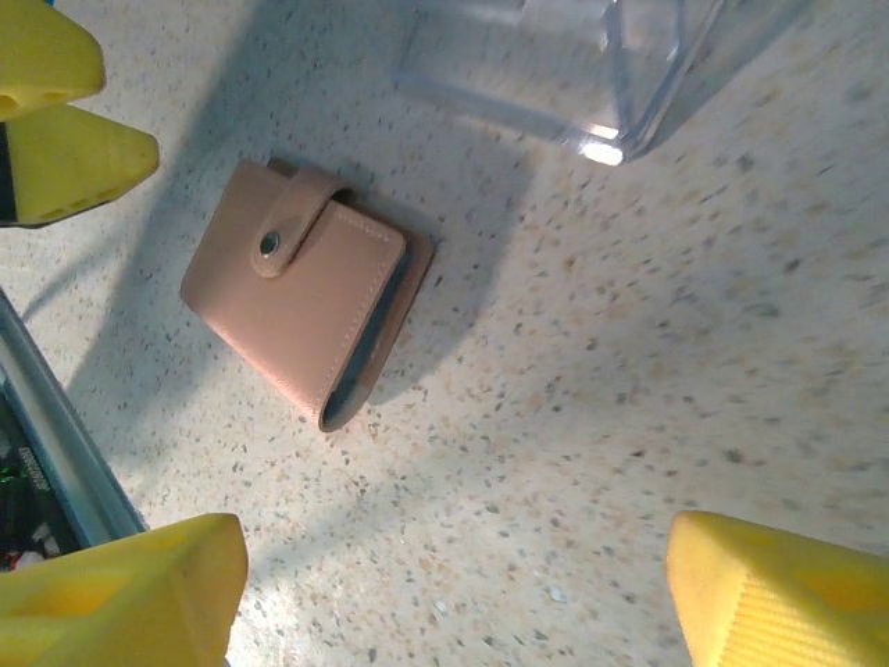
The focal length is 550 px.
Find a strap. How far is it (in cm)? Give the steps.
Pixel: (307, 193)
Edge pixels: (253, 267), (326, 172)
Apparent span = sqrt((326 - 253)**2 + (267 - 172)**2) = 120 px
Actual span ~ 4.5 cm
Depth = focal length * actual span / apparent span = 550 * 4.5 / 120 = 20.6 cm
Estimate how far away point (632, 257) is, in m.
0.152
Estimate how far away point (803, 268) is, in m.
0.129
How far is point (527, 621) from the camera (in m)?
0.159
